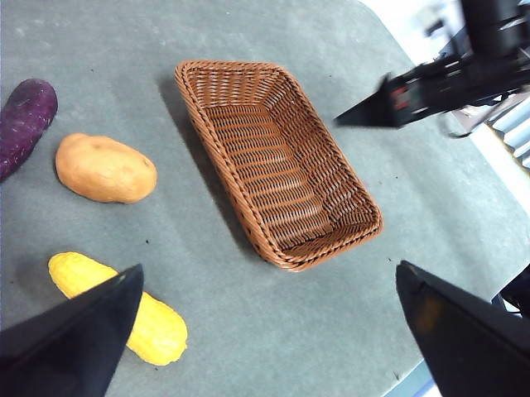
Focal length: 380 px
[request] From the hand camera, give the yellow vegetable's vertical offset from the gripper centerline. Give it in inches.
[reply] down: 5.4
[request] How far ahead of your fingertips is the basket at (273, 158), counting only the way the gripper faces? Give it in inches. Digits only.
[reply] 15.9
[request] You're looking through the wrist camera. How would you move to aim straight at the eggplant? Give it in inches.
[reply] left: 9.2 and up: 0.6
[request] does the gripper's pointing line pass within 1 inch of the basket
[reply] No
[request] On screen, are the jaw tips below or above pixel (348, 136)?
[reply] Below
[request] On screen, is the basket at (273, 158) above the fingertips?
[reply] Yes
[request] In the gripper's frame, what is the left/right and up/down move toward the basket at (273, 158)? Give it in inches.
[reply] right: 0.1 and down: 2.4
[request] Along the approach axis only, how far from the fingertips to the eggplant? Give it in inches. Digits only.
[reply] 9.8
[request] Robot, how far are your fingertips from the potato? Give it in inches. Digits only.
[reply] 10.8
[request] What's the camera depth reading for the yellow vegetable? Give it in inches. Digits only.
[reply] 12.1
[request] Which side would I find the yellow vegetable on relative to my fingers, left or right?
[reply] left
